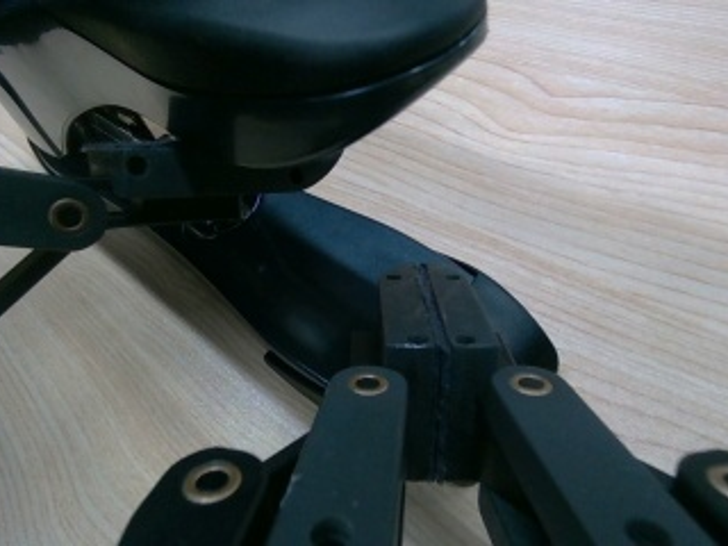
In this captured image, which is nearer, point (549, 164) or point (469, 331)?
point (469, 331)

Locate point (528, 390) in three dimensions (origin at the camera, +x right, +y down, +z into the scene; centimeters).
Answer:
(2.0, 1.4, 5.9)

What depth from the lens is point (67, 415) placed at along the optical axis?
0.467ft

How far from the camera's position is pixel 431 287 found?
0.083 metres

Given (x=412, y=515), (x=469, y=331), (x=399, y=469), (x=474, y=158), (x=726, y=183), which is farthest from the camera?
(x=474, y=158)

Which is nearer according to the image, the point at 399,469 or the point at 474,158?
the point at 399,469

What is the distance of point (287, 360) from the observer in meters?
0.119

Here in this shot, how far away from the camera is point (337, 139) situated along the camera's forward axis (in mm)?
60

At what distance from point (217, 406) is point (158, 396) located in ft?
0.063

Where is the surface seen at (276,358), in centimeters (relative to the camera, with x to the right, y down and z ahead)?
(-2.2, 2.2, 12.8)

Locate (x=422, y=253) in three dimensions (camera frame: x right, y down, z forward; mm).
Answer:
(15, -5, 125)

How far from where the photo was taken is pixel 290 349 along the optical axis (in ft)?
0.387

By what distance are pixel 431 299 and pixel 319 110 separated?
3.6 centimetres

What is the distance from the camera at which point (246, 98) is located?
0.199 feet

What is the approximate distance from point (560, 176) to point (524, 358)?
0.082 m

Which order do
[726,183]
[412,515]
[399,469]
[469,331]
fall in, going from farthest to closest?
1. [726,183]
2. [412,515]
3. [469,331]
4. [399,469]

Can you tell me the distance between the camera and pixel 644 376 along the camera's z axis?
11.2cm

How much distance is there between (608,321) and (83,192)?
0.116 m

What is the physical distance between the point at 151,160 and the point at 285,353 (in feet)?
0.191

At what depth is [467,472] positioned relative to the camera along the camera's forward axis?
0.069m

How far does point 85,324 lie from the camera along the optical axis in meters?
0.164

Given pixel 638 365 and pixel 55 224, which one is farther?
pixel 638 365

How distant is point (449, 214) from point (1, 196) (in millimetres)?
119
